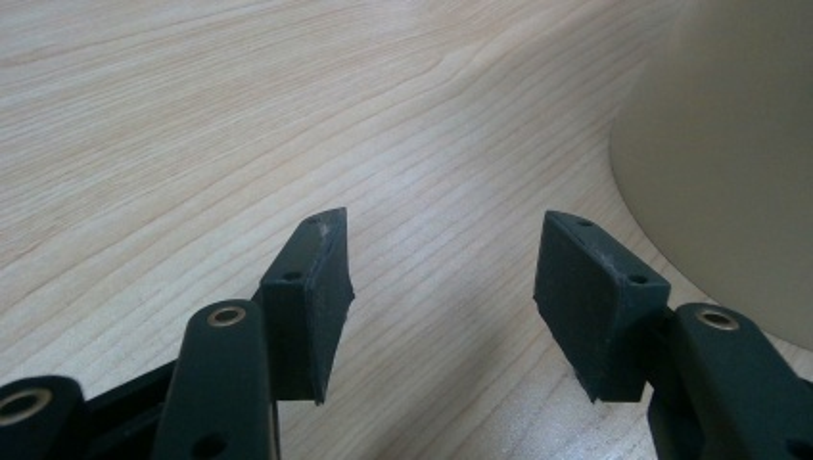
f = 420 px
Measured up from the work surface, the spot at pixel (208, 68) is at 0 mm.
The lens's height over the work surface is 118 mm.
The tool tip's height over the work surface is 18 mm.
